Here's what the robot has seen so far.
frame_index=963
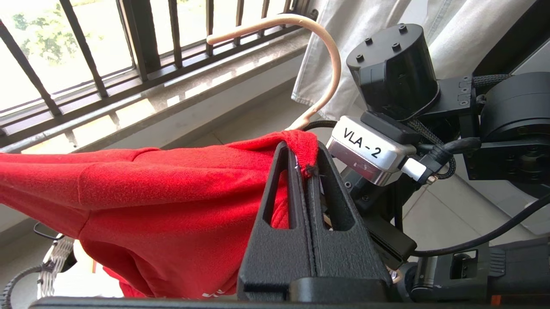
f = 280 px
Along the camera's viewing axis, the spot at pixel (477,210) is 1422mm out.
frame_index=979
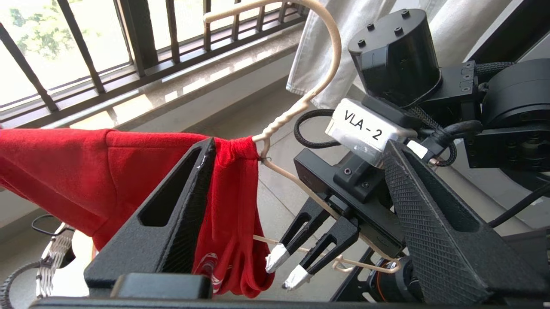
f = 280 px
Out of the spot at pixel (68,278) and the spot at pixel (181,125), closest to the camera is the spot at pixel (68,278).
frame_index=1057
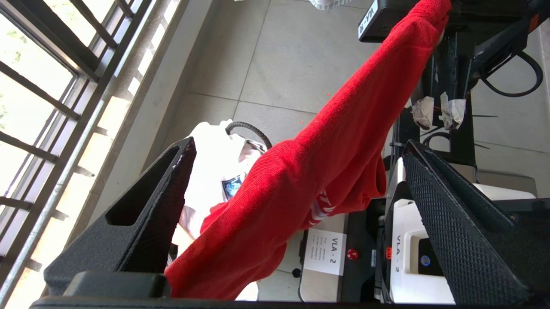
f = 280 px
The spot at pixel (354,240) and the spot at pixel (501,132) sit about 824mm from each other.
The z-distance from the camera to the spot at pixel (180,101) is 1183mm.
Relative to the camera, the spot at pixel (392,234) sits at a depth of 514mm.
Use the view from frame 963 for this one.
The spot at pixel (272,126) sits 1357mm from the camera.
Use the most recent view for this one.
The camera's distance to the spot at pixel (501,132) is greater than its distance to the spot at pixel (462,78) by 849mm.
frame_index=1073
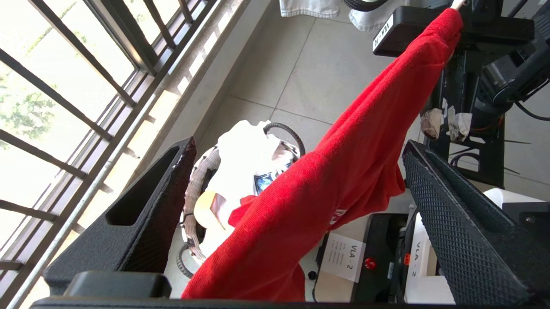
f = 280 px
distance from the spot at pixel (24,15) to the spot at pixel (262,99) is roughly 832mm
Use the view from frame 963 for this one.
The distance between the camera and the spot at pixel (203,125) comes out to 1187mm.
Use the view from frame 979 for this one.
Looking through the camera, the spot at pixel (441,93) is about 197mm away.
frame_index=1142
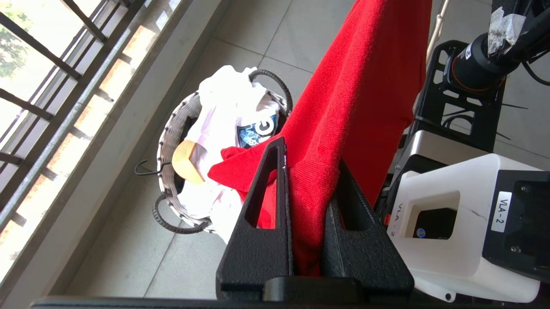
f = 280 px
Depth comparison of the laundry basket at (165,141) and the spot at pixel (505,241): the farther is the laundry basket at (165,141).
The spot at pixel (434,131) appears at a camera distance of 546mm.
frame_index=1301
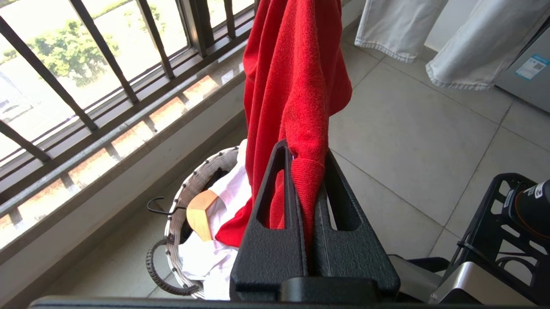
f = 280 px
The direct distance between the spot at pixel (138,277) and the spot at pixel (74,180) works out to 364mm.
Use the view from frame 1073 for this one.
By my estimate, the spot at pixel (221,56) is 1139mm from the camera.
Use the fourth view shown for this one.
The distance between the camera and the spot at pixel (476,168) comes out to 602mm.
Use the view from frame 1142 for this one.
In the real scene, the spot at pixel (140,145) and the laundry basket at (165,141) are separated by 359mm, point to point.
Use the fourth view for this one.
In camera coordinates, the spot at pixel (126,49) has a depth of 877mm.
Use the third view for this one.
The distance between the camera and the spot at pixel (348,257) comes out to 707mm.
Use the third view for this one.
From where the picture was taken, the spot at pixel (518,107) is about 1108mm away.
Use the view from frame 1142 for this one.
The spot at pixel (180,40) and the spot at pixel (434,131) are 864mm apart.
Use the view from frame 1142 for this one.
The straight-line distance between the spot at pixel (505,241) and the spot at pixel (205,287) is 887mm.
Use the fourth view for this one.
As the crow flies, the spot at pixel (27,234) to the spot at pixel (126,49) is 598mm.
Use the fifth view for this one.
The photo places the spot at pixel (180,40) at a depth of 983mm.
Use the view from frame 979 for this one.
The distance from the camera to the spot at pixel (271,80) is 1354mm.
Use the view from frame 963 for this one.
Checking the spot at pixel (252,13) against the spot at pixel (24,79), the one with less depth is the spot at pixel (24,79).
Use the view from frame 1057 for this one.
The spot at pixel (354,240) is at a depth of 723mm.
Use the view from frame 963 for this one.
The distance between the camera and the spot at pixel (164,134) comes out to 1046mm.
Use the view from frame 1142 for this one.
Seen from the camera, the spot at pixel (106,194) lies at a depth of 933mm.
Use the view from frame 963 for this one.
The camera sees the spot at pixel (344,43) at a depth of 703mm.
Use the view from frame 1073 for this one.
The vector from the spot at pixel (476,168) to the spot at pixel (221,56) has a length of 958mm.
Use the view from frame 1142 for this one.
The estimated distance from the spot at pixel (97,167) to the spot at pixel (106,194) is 137mm.
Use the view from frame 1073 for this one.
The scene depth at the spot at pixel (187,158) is 117mm.
